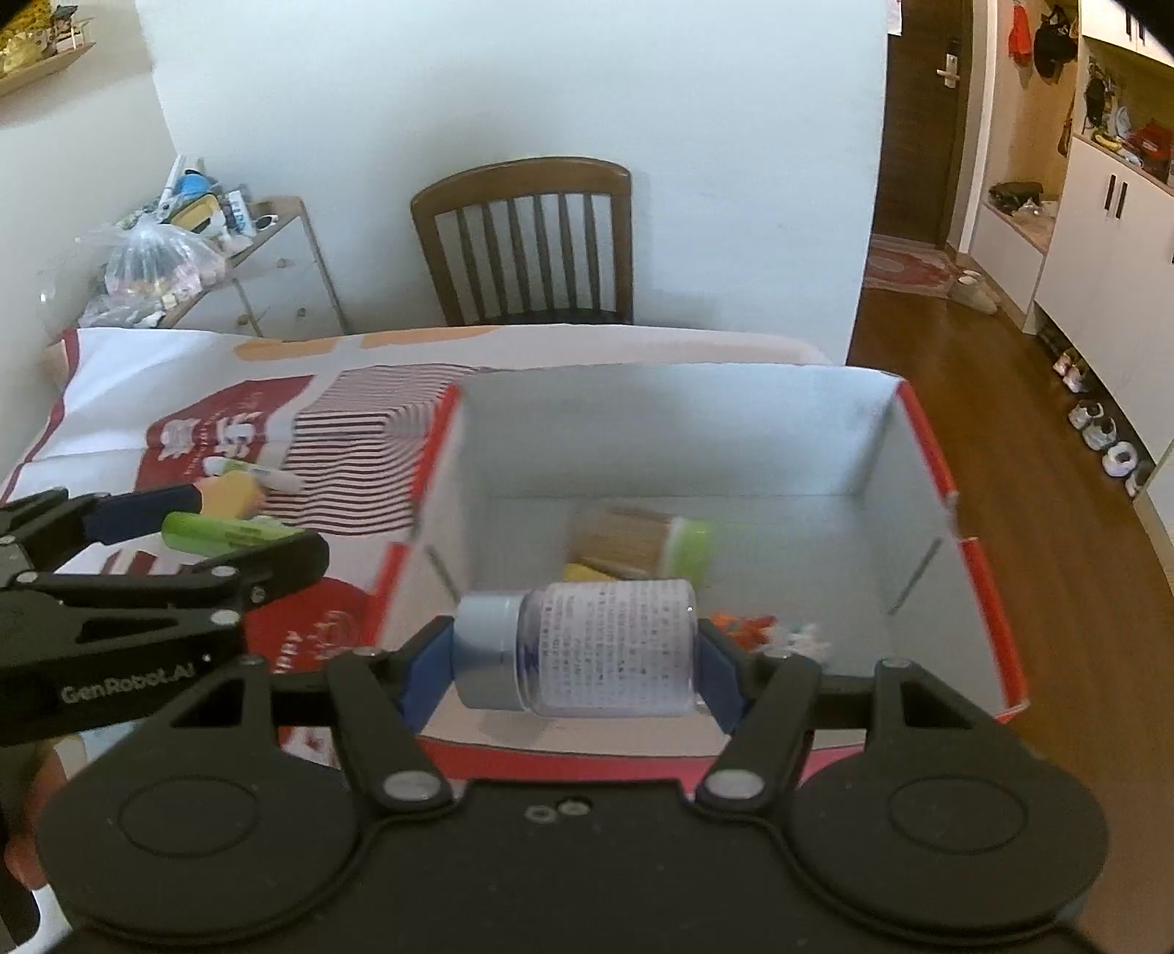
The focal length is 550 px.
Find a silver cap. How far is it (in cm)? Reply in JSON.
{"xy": [491, 652], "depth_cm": 12.2}
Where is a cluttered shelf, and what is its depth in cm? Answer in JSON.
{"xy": [184, 235], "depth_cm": 71.8}
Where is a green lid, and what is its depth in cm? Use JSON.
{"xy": [695, 552], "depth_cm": 29.9}
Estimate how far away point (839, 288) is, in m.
1.085
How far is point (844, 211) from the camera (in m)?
0.939
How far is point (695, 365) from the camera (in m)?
0.300
